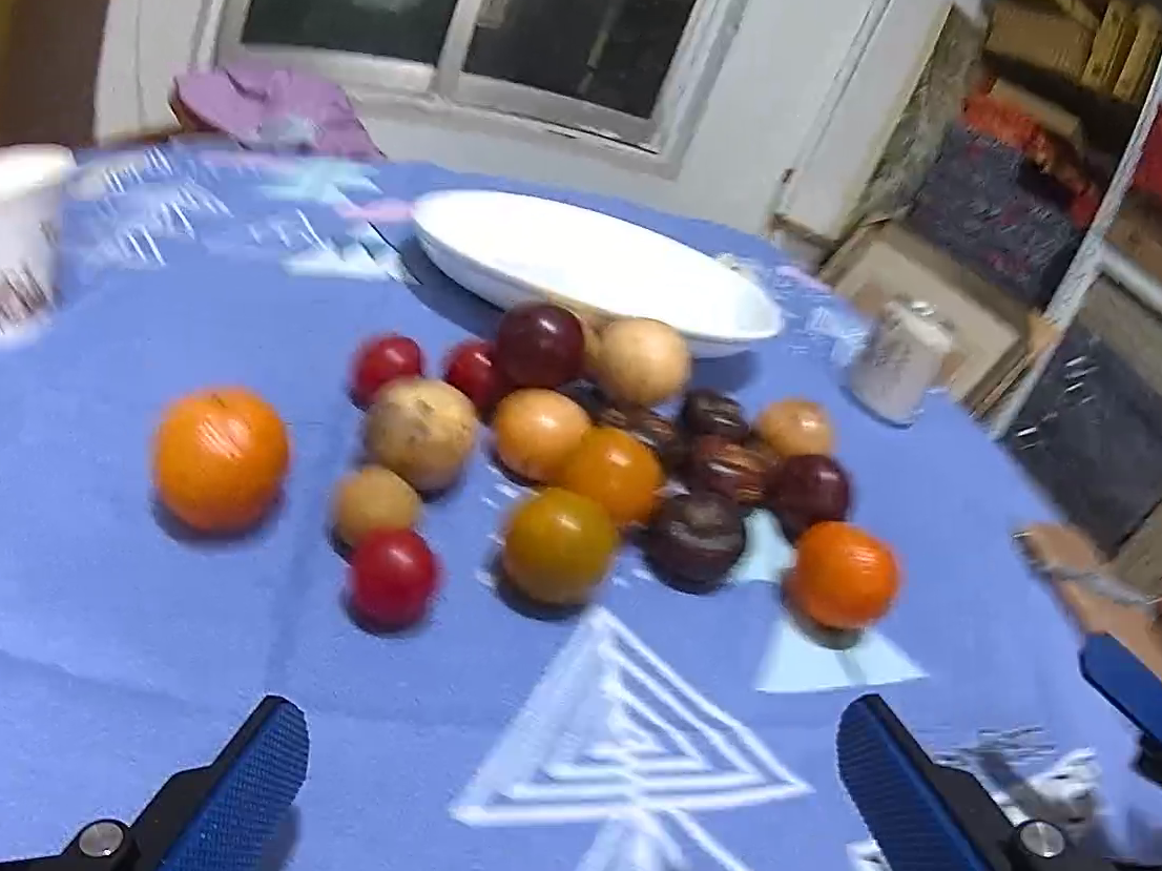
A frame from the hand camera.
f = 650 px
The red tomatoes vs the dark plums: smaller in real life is the red tomatoes.
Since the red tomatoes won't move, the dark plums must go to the left in the image to meet it.
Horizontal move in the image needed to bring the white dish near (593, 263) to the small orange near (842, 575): right.
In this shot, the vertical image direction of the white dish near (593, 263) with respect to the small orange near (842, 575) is up.
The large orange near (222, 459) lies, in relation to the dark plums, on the left side of it in the image.
